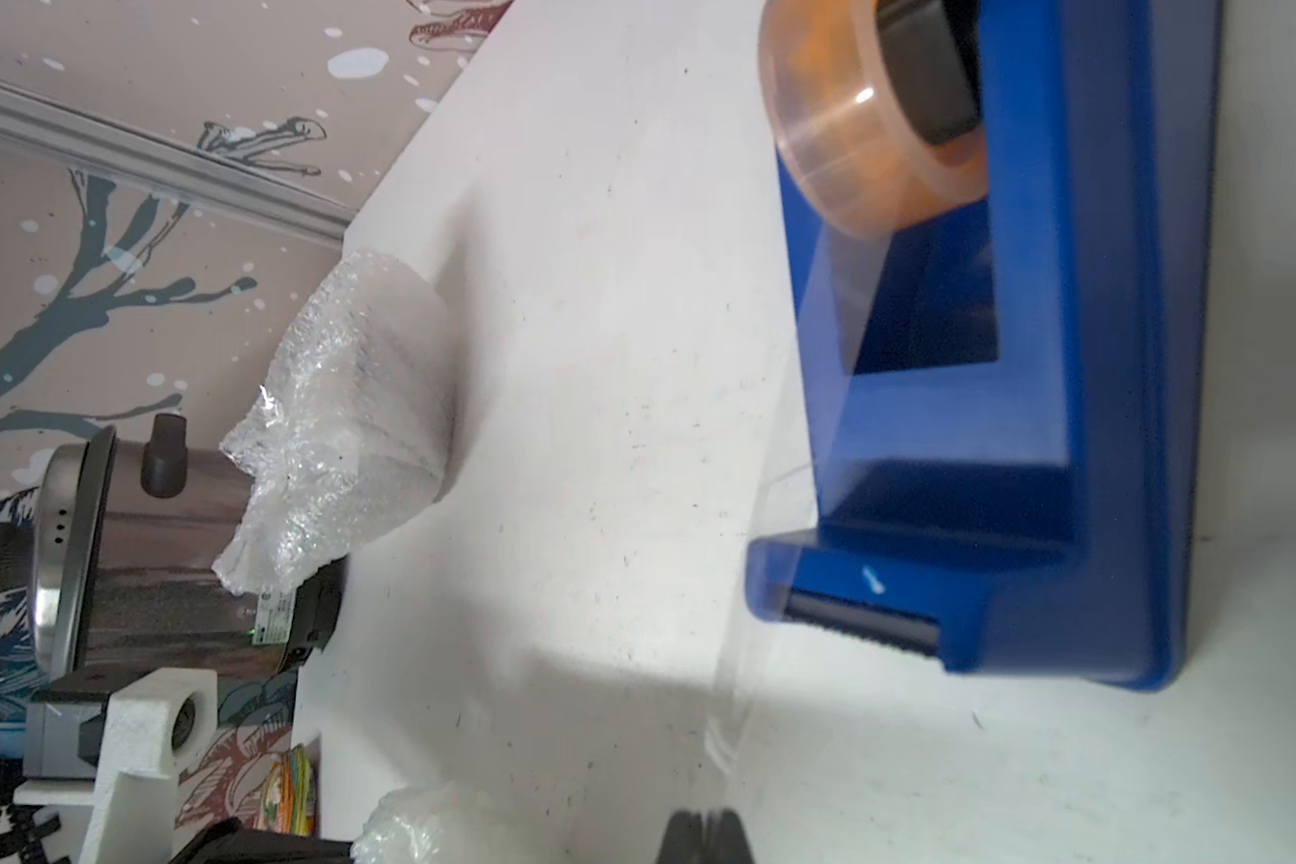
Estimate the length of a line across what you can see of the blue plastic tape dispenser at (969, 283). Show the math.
Real span ~ 7.3 cm
Opposite edges: (791, 274), (1204, 296)
Span in the image = sqrt((1204 - 791)**2 + (296 - 274)**2) = 414 px
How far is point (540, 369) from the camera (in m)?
0.33
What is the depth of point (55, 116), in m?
0.61
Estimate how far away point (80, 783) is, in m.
0.24
